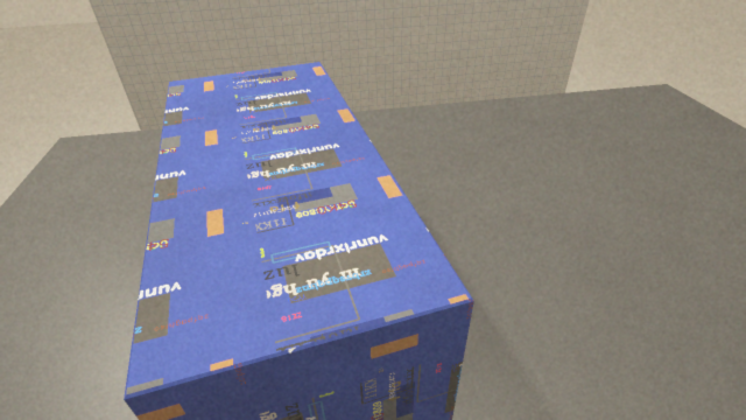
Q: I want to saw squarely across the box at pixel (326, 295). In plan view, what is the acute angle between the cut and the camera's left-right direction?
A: 17°
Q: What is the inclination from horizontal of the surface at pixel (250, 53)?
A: 90°
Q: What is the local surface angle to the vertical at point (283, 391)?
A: 0°
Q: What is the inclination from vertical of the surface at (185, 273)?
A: 90°
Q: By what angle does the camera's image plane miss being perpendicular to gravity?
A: 52°
